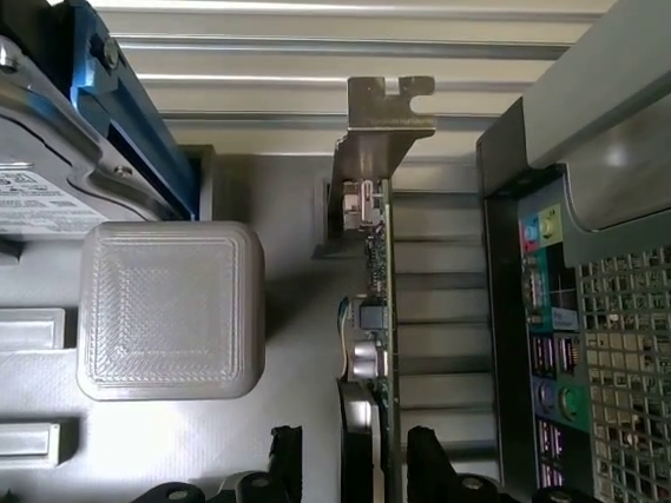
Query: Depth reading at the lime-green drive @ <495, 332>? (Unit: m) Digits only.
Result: not in frame
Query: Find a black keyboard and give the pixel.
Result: not in the image
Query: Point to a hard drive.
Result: <0, 167>
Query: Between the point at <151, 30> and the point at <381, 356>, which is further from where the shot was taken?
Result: point at <151, 30>
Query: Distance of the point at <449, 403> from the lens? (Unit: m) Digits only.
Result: 0.217
